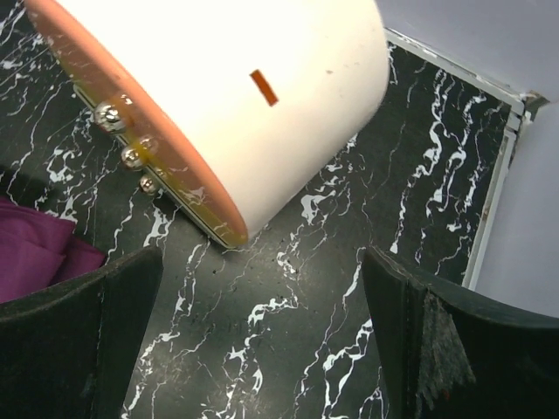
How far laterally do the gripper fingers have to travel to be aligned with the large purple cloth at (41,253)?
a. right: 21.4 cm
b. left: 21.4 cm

b

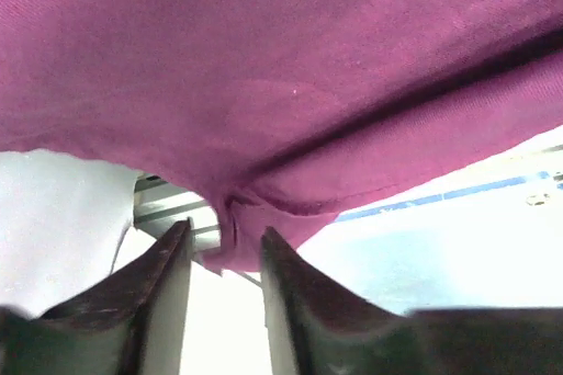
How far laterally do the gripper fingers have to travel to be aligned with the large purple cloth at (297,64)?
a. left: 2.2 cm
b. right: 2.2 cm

b

